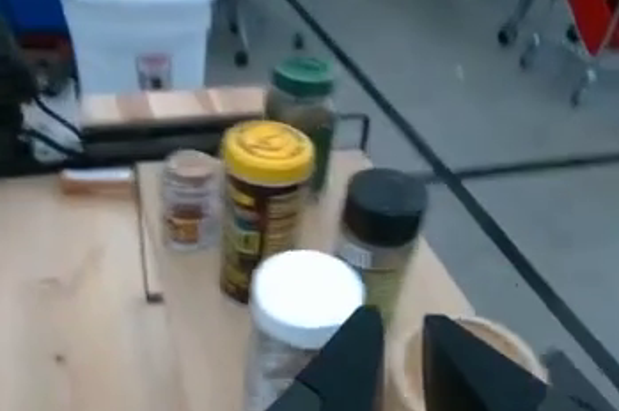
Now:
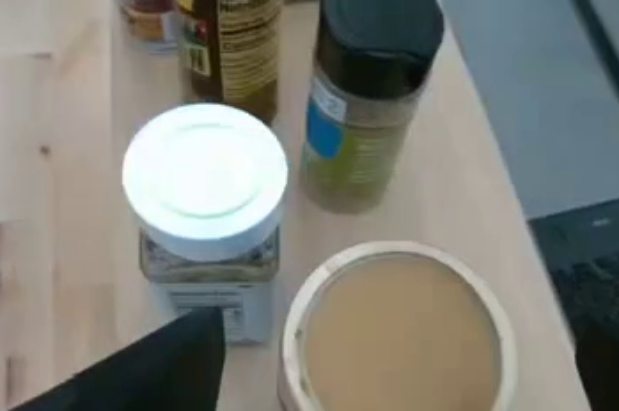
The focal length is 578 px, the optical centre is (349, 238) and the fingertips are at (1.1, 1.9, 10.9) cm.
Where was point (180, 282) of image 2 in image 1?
[285, 376]
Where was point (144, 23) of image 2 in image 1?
[186, 228]
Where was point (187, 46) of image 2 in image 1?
[241, 233]
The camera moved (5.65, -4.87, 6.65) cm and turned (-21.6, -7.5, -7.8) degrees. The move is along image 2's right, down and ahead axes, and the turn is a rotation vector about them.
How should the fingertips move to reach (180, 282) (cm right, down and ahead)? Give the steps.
Same point in image 1: (285, 376)
Lens distortion: small
Corrected for the turn = (285, 376) rotated by (21.6, 7.5, 7.8) degrees = (359, 151)
Disparity in x = 359 - 180 = 179 px
Pixels from centre = 359 - 349 = 10 px
Depth = (focal length * move right - pixels from centre * move ahead) / disparity = (578 * 5.65 - 10 * 6.65) / 179 = (3265.7 - 66.5) / 179 = 3199.2 / 179 = 17.9 cm
Right of the camera = (x - centre x) * depth / focal length = (180 - 349) * 17.9 / 578 = -5.2 cm
Down from the camera = (y - centre y) * depth / focal length = (282 - 238) * 17.9 / 578 = 1.4 cm
Offset = (right, down, depth) - fingertips = (-5.2, 1.4, 17.9) - (1.1, 1.9, 10.9) = (-6.3, -0.5, 7.0) cm
Is that point where the fingertips would close? no
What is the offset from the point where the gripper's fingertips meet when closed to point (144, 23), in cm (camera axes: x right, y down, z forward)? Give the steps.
Same point in image 1: (186, 228)
Lens distortion: small
Corrected for the turn = (186, 228) rotated by (21.6, 7.5, 7.8) degrees = (274, -18)
Disparity in x = 274 - 144 = 130 px
Pixels from centre = 274 - 349 = -75 px
Depth = (focal length * move right - pixels from centre * move ahead) / disparity = (578 * 5.65 - (-75) * 6.65) / 130 = (3265.7 - (-498.75)) / 130 = 3764.45 / 130 = 29.0 cm
Right of the camera: about -10.4 cm
Down from the camera: about -10.9 cm
Offset = (right, down, depth) - fingertips = (-10.4, -10.9, 29.0) - (1.1, 1.9, 10.9) = (-11.5, -12.8, 18.1) cm
Is that point where the fingertips would close? no
